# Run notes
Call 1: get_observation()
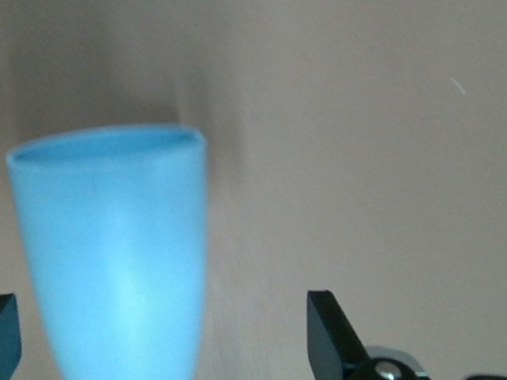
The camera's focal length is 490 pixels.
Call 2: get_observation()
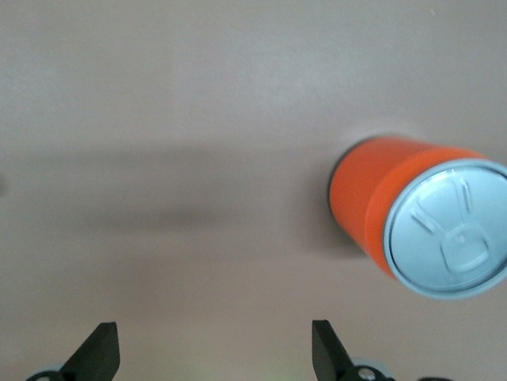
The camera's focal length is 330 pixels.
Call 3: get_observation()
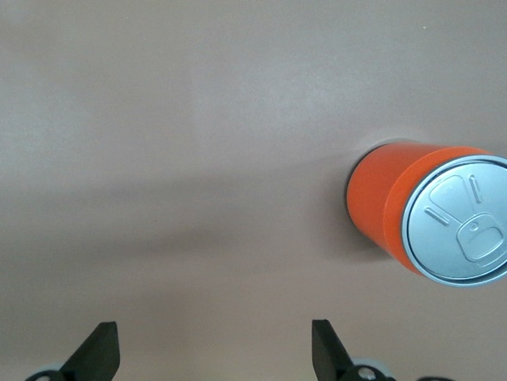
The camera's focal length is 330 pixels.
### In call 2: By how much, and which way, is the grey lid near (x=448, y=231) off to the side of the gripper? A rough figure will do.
right 250 mm

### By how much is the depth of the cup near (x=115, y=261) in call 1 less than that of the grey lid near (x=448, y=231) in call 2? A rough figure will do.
201 mm

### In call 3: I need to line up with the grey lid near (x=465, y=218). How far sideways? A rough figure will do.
right 289 mm

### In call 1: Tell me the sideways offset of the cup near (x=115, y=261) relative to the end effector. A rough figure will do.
left 17 mm

